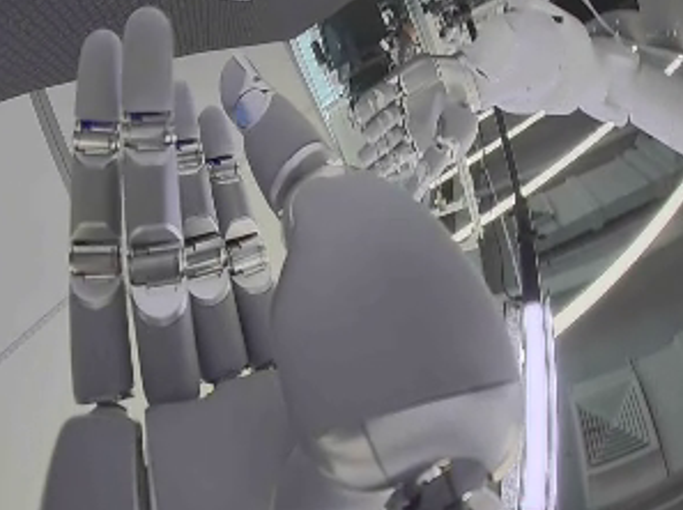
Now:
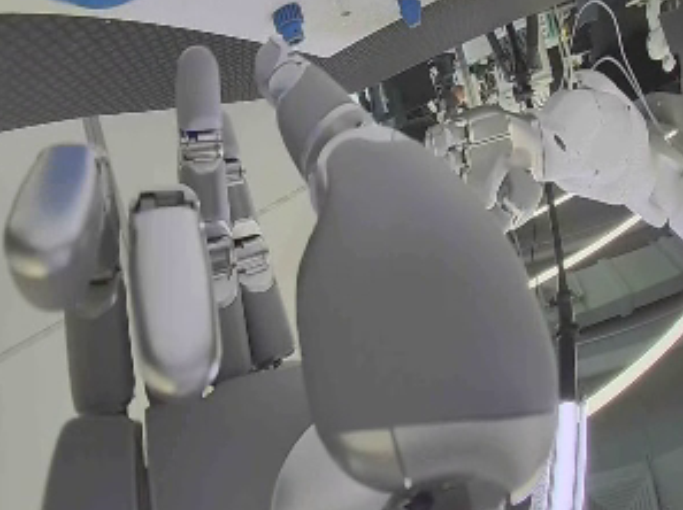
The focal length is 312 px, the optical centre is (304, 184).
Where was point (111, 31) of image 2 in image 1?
[38, 3]
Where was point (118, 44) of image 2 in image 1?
[46, 15]
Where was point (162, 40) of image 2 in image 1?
[82, 4]
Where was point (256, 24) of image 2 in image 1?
out of view
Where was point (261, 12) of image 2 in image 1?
out of view
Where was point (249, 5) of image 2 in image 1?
out of view
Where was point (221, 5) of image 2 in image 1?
out of view
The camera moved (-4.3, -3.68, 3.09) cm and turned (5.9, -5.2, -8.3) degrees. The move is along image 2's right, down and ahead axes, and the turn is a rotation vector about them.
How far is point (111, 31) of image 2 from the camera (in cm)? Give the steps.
In image 1: (38, 3)
Lens distortion: too large to triangulate
Depth by eye ≈ 14.9 cm
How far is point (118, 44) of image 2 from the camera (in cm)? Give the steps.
In image 1: (46, 15)
Lens distortion: too large to triangulate
Depth by eye ≈ 16.5 cm
